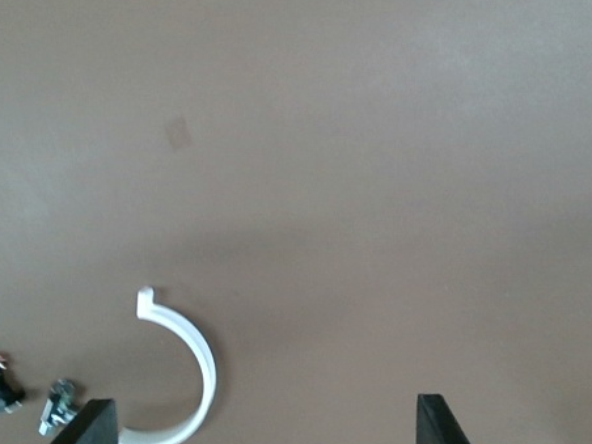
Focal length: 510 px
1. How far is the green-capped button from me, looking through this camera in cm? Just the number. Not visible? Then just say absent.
absent
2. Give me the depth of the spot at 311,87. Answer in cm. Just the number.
49.9
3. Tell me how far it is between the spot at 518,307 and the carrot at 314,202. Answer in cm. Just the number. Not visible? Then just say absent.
absent
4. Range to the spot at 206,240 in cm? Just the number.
53.1
